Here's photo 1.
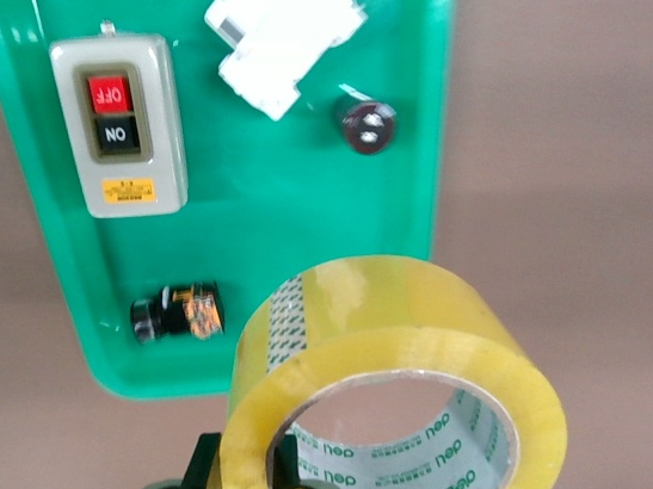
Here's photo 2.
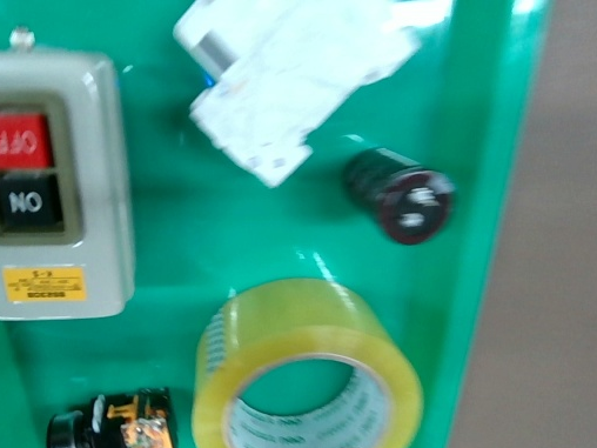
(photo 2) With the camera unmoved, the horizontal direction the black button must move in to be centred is left.
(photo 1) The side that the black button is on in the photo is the left.
